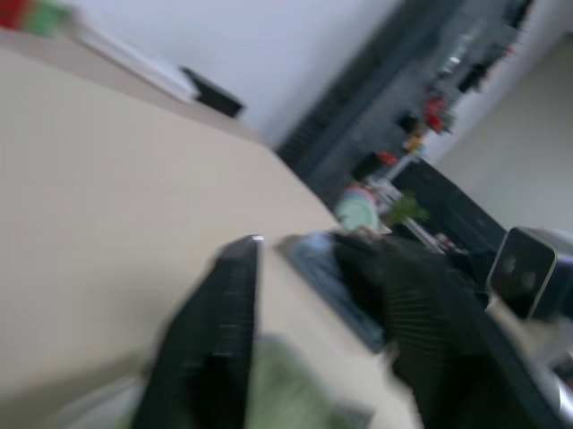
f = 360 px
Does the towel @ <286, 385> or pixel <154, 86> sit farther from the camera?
pixel <154, 86>
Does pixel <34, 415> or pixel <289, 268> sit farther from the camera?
pixel <289, 268>
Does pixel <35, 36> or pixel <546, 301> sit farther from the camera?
pixel <35, 36>
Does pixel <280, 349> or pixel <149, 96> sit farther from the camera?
pixel <149, 96>
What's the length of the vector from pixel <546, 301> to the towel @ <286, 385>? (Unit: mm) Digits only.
159
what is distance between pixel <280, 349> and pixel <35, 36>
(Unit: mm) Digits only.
455
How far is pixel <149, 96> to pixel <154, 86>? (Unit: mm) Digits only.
63
